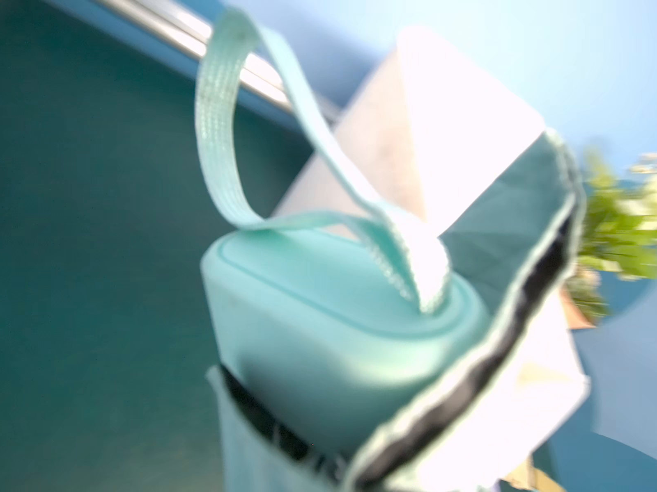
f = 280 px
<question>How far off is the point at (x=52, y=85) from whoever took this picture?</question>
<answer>around 335 millimetres</answer>
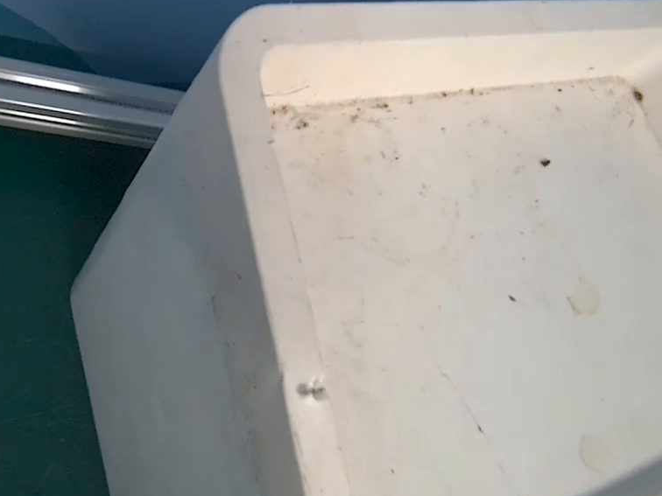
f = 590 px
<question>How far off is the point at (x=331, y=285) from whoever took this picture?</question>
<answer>around 213 millimetres</answer>
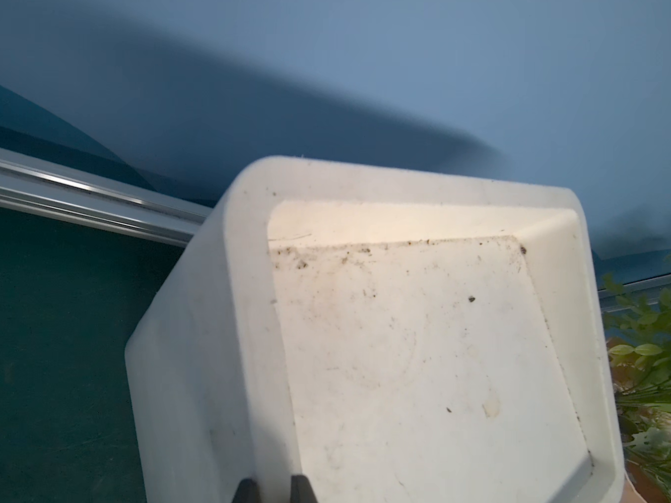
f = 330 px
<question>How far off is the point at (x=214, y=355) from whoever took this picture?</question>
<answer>around 99 millimetres</answer>
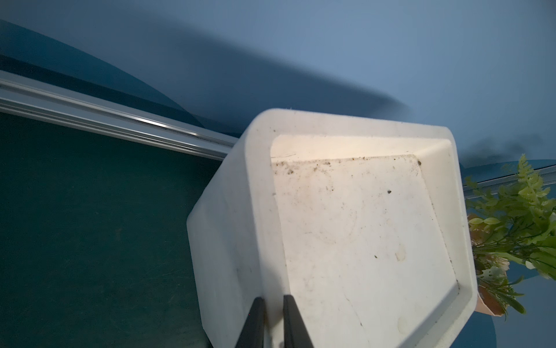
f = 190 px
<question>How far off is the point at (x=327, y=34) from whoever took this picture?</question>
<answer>around 195 millimetres</answer>
